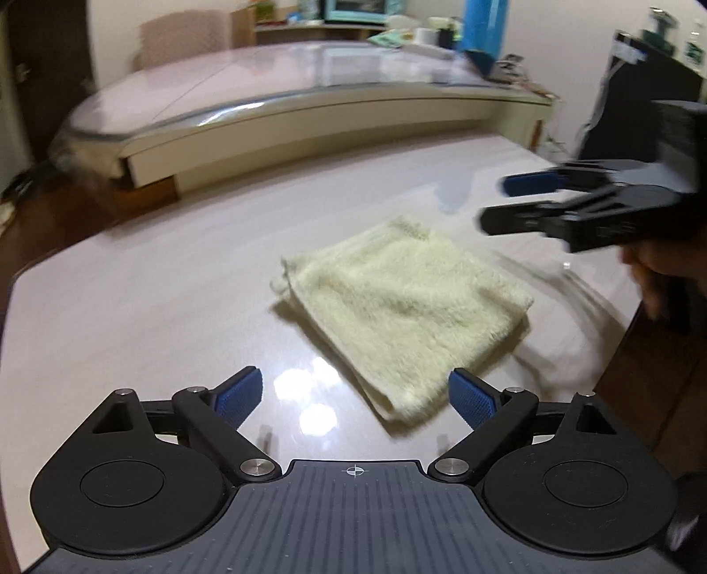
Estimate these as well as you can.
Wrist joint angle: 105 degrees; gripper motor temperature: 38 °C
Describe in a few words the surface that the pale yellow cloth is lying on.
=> A shiny white tabletop
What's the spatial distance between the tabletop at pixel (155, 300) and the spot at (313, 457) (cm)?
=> 17.5
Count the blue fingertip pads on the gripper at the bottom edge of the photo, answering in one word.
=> Two
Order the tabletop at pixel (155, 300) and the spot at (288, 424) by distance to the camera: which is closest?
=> spot at (288, 424)
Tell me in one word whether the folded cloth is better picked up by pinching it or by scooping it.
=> Pinching
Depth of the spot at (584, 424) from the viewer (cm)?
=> 7.0
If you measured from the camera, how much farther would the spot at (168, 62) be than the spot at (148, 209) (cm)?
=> 77.6
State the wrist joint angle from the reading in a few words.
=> 105 degrees
